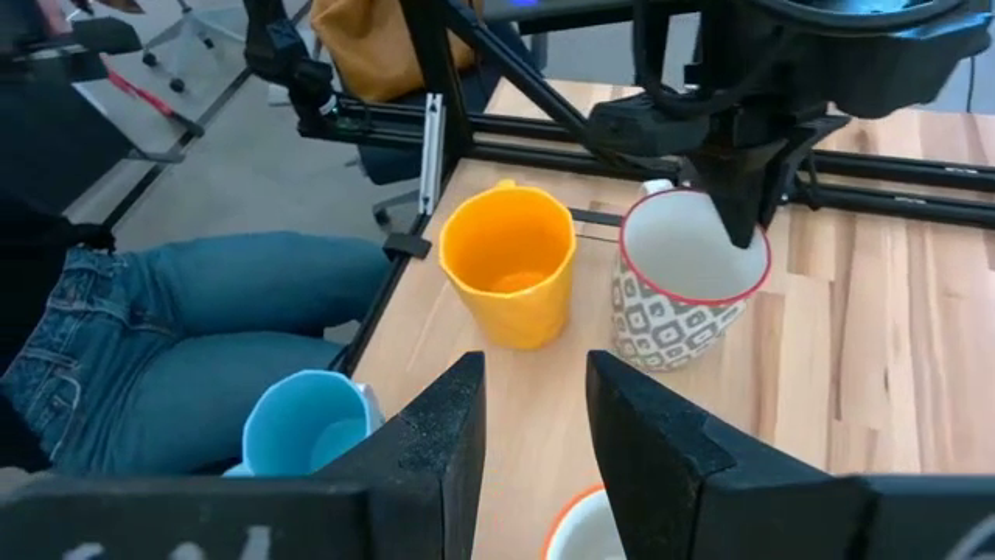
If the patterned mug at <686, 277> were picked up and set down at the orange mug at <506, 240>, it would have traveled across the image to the left.
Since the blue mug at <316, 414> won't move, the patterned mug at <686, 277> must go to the left in the image to meet it.
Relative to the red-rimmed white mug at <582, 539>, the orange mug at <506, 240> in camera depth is farther.
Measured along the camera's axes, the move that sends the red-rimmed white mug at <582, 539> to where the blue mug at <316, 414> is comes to 17.8 cm to the left, 1.1 cm up and 17.4 cm forward.
